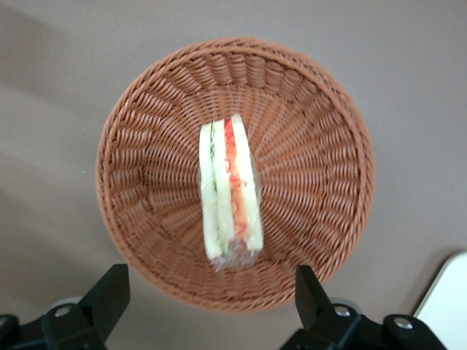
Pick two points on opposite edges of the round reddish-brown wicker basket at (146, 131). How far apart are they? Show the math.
Real span ≈ 29.0 cm
Edges: (115, 243), (354, 106)
Apparent span = √((354 - 115)² + (243 - 106)²) = 275 px
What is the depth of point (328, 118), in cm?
30.0
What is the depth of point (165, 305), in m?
0.381
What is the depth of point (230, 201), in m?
0.248
